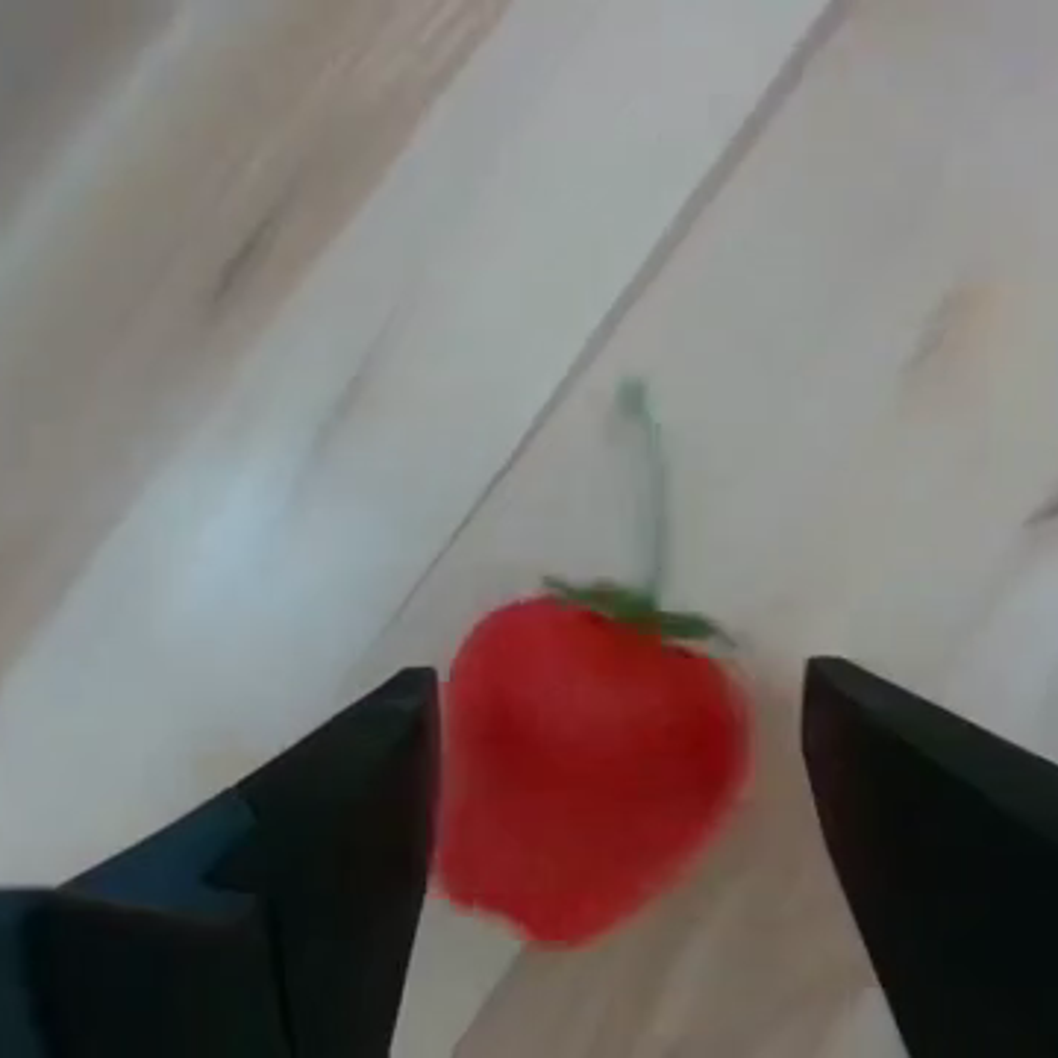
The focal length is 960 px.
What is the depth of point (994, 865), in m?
0.07
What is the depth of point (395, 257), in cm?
15.5
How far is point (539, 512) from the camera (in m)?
0.15
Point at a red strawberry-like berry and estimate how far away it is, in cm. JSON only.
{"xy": [589, 756], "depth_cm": 12.8}
